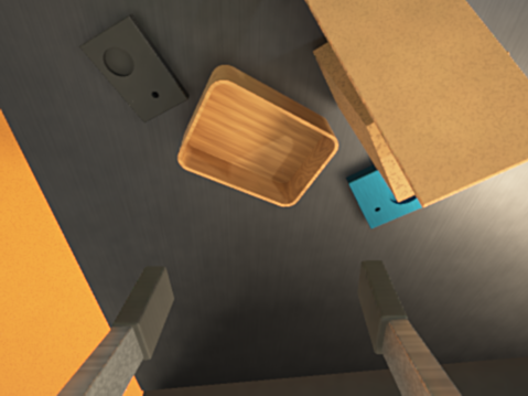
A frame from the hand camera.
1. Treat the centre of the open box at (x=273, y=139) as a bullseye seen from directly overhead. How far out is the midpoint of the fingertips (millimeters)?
8
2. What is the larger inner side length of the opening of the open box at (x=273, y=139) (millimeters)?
100
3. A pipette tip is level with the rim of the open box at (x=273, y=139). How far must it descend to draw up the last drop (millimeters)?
31
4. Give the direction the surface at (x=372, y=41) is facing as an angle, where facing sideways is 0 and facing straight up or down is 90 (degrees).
36
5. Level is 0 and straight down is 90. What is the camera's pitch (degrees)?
50
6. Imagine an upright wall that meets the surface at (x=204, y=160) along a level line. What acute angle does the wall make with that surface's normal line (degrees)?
90
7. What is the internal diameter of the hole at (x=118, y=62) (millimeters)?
19
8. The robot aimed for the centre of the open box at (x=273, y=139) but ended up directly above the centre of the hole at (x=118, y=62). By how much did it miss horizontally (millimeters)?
110
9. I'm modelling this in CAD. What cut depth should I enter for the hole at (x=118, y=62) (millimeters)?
4
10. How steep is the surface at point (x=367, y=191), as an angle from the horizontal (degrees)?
0
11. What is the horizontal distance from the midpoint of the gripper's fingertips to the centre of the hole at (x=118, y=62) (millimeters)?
103
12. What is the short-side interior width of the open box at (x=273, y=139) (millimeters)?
72
